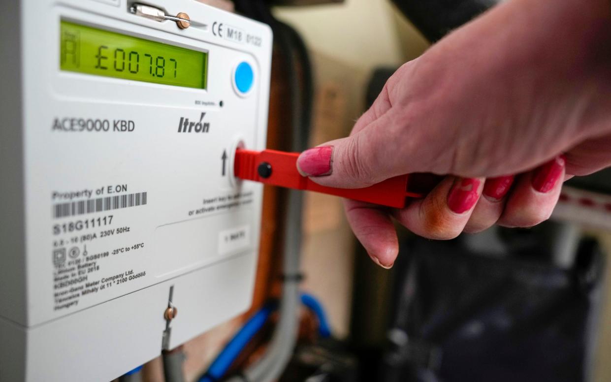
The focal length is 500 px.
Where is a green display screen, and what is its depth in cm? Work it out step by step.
Pixel: (130, 57)
Opposite edges: (60, 44), (207, 73)
Size in the image = √((207 - 60)² + (73 - 44)²) = 150 px
Physical size ≈ 4.8 cm
Distance from the camera = focal length × physical size / size in the image = 500 × 4.8 / 150 = 16.0 cm
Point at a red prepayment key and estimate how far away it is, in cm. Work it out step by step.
Pixel: (294, 179)
Opposite edges: (233, 165), (424, 194)
Size in the image = √((424 - 233)² + (194 - 165)²) = 193 px
Physical size ≈ 7.3 cm
Distance from the camera = focal length × physical size / size in the image = 500 × 7.3 / 193 = 18.9 cm
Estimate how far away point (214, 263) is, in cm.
20.6
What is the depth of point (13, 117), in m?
0.14
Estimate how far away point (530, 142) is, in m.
0.12
